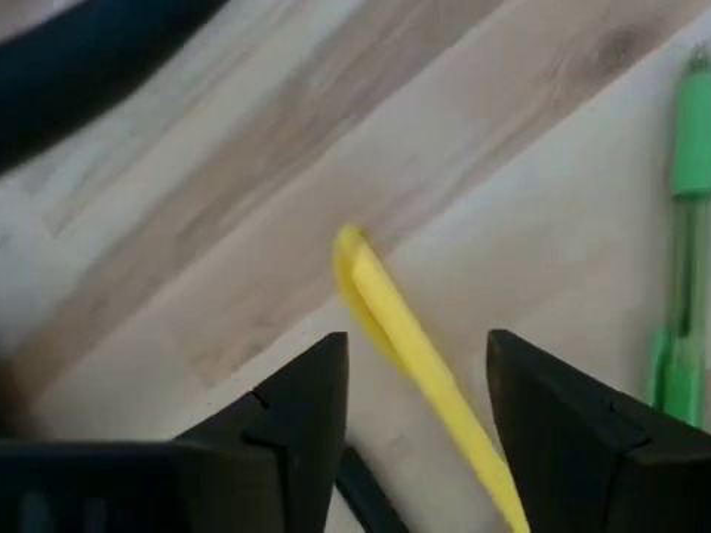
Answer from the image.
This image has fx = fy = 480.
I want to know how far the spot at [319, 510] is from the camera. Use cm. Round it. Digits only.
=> 8
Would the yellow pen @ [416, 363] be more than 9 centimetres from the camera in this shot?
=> yes
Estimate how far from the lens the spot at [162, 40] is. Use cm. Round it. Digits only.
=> 20
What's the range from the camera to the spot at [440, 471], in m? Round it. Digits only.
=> 0.16
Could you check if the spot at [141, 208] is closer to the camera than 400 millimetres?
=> yes
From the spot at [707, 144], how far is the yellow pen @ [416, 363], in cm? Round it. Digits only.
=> 11
